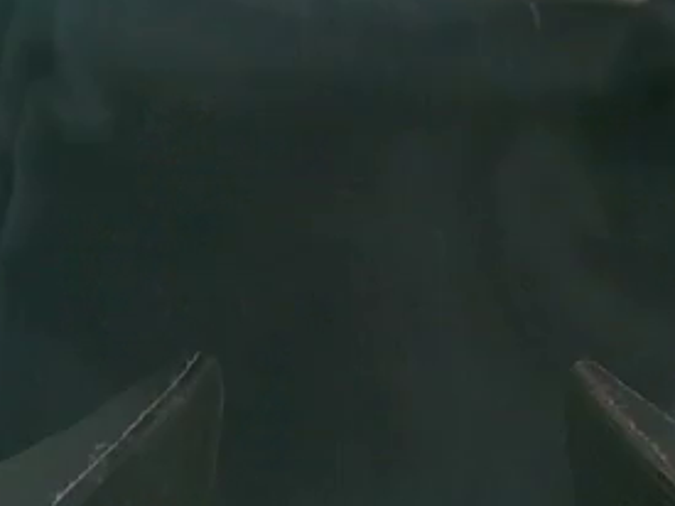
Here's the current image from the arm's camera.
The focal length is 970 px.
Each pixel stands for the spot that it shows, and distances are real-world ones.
* **the point at x=666, y=421 to the point at x=42, y=480 dist:** 7.1 cm
* **the point at x=445, y=472 camera depth:** 21.5 cm
* **straight-line distance the point at x=315, y=79 to the point at x=445, y=472:** 9.6 cm
